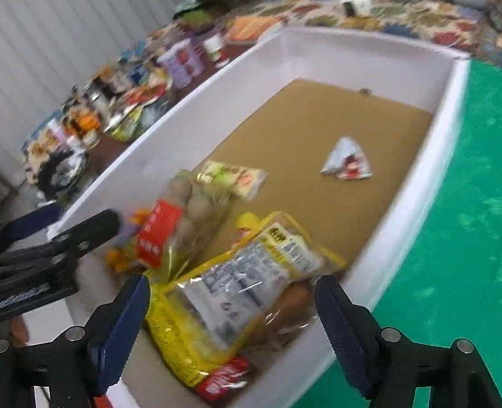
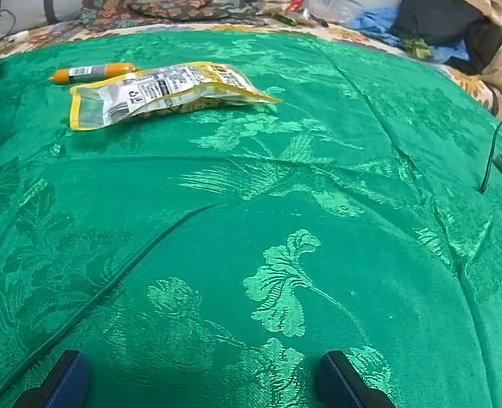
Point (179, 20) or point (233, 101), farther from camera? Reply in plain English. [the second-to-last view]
Looks like point (179, 20).

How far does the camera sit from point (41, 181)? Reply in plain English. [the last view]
Point (41, 181) sits about 0.18 m away.

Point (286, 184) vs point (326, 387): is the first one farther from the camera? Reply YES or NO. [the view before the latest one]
YES.

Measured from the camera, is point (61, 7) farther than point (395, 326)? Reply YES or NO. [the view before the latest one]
YES.

